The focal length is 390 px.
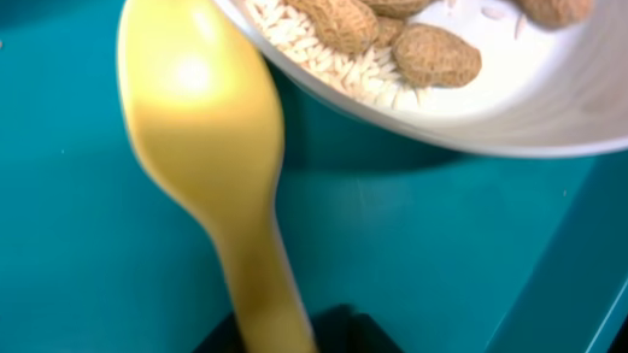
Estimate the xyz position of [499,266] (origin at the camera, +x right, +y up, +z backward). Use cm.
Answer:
(5.0, -2.4, -10.6)

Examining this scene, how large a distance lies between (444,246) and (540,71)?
0.05 meters

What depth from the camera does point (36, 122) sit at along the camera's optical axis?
0.09 m

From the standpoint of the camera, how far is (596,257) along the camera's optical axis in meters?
0.10

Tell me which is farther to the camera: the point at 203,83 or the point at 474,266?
the point at 474,266

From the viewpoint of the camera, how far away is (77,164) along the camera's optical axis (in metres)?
0.10

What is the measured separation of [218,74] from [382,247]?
5.9 cm

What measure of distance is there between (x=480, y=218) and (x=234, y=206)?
66 millimetres

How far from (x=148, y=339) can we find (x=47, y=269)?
0.100 feet

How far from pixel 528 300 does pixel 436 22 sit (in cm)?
7.7

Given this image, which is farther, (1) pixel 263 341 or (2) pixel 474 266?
(2) pixel 474 266

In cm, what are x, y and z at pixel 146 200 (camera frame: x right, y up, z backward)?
(-4.2, -0.6, -9.7)

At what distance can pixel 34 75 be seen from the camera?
9.5 cm

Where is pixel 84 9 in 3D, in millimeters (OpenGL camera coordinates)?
(-58, 43, -97)

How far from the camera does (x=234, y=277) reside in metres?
0.08

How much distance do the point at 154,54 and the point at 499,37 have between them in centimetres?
8.5

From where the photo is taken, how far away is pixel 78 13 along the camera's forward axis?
9.7 centimetres

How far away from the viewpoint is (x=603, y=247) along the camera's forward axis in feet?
0.33

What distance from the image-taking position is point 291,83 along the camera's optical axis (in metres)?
0.10

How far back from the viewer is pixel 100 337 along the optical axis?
0.306 ft
